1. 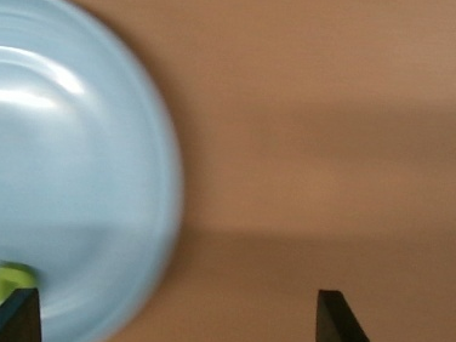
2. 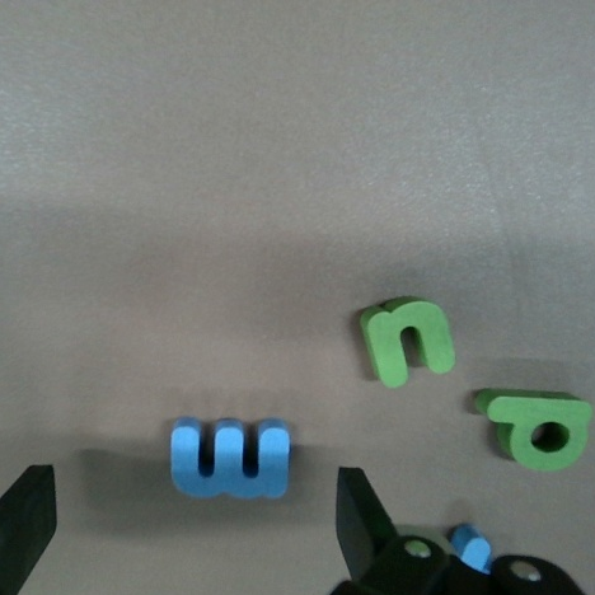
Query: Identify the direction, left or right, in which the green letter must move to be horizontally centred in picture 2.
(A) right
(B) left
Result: (B) left
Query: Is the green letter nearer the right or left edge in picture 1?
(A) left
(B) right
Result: (A) left
